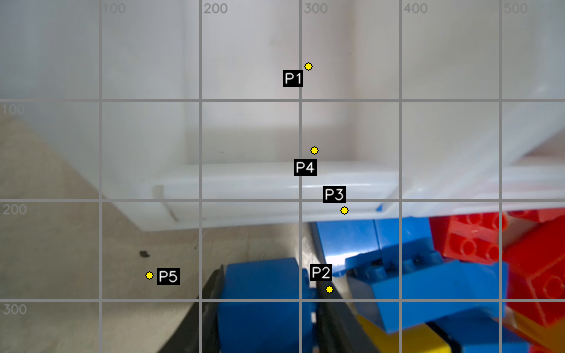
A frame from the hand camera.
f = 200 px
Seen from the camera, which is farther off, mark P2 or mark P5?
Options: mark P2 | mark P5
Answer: mark P5
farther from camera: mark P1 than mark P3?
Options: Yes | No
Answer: Yes
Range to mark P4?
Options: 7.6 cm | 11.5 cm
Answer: 11.5 cm
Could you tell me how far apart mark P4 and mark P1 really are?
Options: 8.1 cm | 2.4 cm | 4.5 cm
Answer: 4.5 cm
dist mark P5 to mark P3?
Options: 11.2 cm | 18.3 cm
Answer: 11.2 cm
